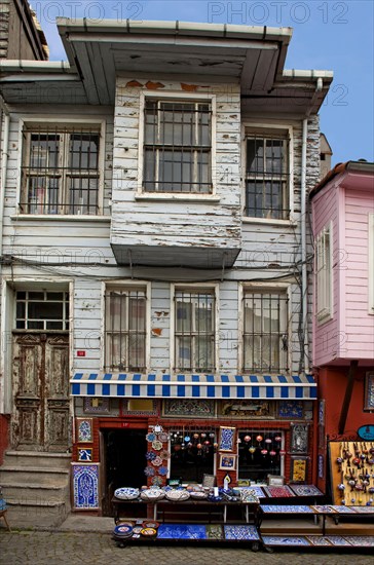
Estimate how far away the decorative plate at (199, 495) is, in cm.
1052.3
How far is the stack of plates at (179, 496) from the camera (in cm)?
1043.8
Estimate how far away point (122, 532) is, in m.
9.785
